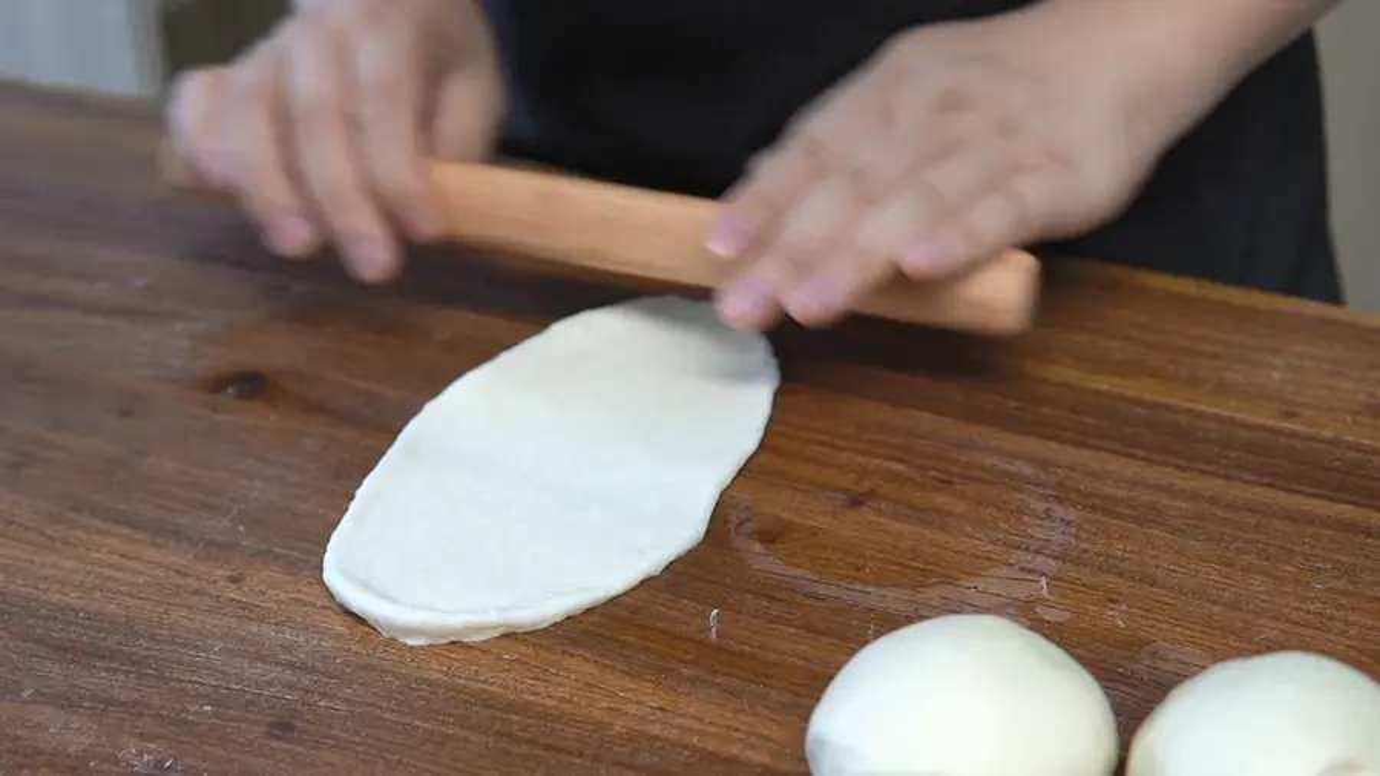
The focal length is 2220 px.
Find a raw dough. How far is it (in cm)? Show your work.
Pixel: (554, 473)
Edges: (345, 605), (765, 341)
Apparent size = √((765 - 345)² + (605 - 341)²) = 496 px
Real size ≈ 15.0 cm
Distance = focal length · real size / apparent size = 2220 · 15.0 / 496 = 67.1 cm
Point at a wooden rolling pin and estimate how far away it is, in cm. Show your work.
Pixel: (670, 241)
Edges: (167, 149), (1032, 309)
Apparent size = √((1032 - 167)² + (309 - 149)²) = 880 px
Real size ≈ 28.0 cm
Distance = focal length · real size / apparent size = 2220 · 28.0 / 880 = 70.6 cm
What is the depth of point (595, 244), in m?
0.710
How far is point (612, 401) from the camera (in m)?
0.707
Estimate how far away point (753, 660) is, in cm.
60.8
